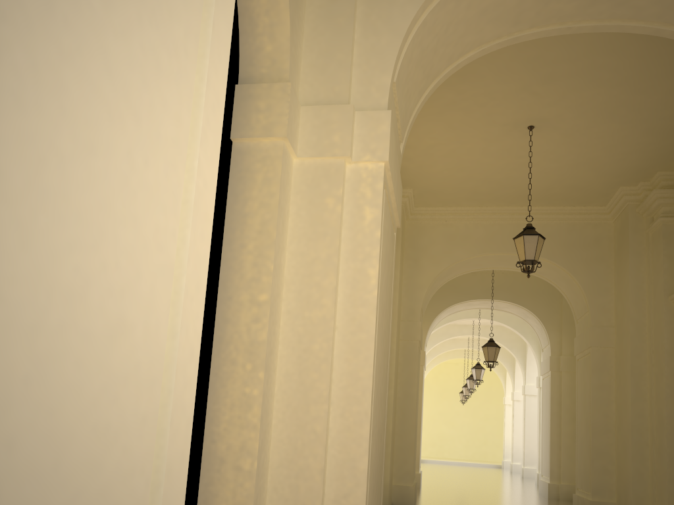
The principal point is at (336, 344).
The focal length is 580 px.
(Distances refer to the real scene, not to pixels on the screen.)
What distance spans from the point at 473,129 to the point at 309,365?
6.99m

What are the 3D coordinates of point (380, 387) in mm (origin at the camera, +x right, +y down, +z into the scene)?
(359, 361, 4801)

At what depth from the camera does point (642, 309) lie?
1111cm

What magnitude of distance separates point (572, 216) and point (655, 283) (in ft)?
8.22

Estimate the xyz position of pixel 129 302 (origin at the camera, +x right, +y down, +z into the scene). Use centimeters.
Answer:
(-33, -7, 91)

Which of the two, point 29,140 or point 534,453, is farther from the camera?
point 534,453

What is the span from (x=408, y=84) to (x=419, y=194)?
23.6ft

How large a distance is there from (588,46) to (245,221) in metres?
5.89

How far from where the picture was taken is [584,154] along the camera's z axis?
33.5 ft

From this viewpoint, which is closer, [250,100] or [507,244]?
[250,100]

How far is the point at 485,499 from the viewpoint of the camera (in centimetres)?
1470

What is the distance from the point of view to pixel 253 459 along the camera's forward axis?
3.88m

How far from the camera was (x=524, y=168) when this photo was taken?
1084 cm

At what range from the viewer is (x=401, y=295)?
510 inches

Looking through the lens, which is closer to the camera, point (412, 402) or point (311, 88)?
point (311, 88)

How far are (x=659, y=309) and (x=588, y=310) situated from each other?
1944 mm

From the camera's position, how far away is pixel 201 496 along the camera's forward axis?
3907mm

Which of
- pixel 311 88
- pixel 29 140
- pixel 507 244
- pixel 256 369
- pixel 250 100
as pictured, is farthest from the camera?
pixel 507 244

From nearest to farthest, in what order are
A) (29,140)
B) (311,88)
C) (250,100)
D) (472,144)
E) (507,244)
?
(29,140) → (250,100) → (311,88) → (472,144) → (507,244)

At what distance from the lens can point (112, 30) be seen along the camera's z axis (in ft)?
2.75

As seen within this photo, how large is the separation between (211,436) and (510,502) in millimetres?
12176

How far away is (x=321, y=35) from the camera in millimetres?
4644

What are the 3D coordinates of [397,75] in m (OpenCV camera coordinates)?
(0.51, -2.25, 4.82)
